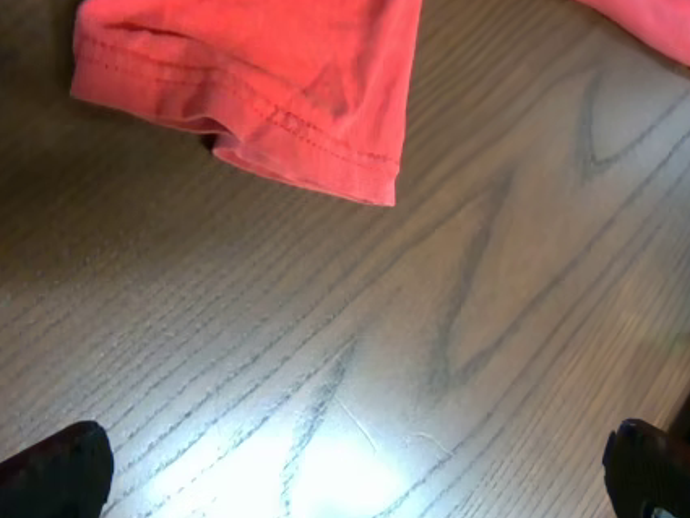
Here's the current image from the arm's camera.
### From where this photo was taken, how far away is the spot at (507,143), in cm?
25.2

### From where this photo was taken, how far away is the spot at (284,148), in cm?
19.3

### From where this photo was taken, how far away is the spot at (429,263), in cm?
23.4

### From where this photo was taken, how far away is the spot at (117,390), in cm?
18.0

